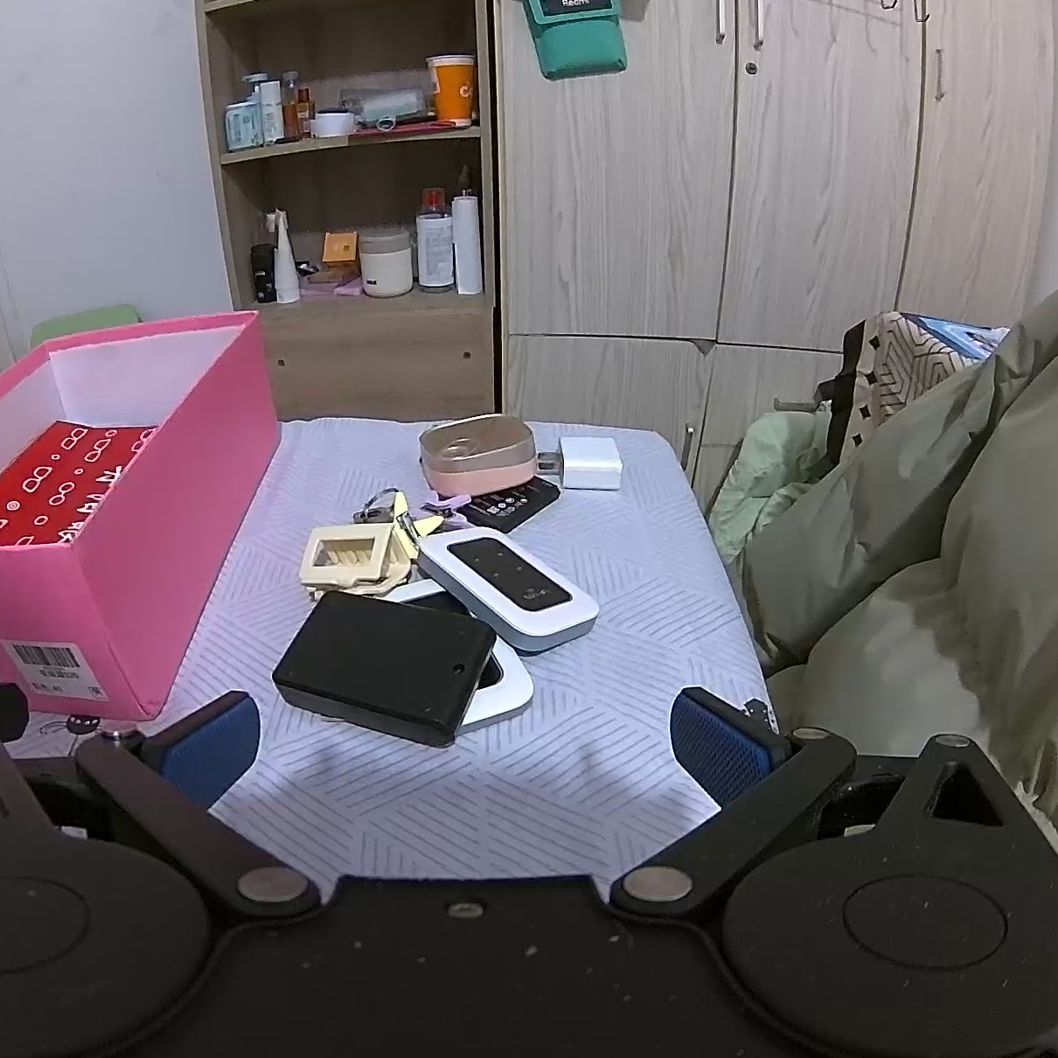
The pink round-cornered case located at (476,454) width? Give it in cm. 7.3 centimetres
What is the direct line distance between the black flat case located at (382,666) and the olive padded coat located at (974,557)? Give it in cm. 31.5 centimetres
Which sits further from the lens, the open pink box located at (54,609) or the white charger located at (589,462)? the white charger
What's the camera depth reading for the pink round-cornered case located at (476,454)? Give it in cm. 40.2 centimetres
Depth to the olive padded coat located at (974,557), please. Give it in cm. 27.0 centimetres
From this vantage point, how far off is the black flat case located at (382,666)? Give it in cm. 27.2 centimetres
